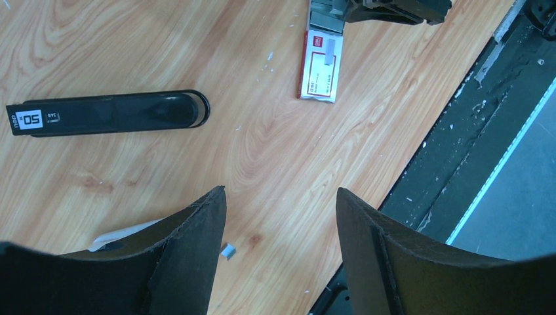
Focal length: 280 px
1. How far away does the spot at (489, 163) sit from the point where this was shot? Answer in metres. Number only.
0.379
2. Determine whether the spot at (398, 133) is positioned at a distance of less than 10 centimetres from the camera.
no
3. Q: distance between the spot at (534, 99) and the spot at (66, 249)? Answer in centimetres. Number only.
58.3
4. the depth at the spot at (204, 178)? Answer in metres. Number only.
0.293
